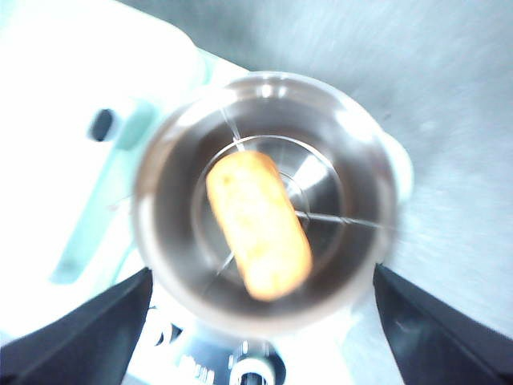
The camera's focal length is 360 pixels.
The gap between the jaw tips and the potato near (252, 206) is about eight centimetres.
